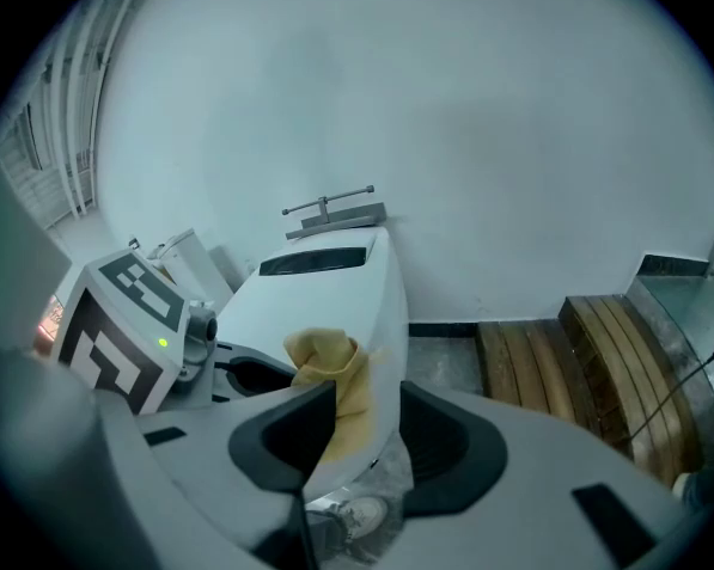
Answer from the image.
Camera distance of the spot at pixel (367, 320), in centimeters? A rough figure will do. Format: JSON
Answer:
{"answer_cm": 24}
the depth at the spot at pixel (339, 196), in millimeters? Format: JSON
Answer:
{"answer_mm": 441}
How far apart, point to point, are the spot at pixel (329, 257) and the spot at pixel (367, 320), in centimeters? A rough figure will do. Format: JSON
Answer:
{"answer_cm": 17}
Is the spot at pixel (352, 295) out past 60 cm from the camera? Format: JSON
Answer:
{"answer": false}
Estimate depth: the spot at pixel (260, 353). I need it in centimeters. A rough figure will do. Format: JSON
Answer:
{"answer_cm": 16}
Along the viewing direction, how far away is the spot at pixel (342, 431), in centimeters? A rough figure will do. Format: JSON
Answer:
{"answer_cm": 13}
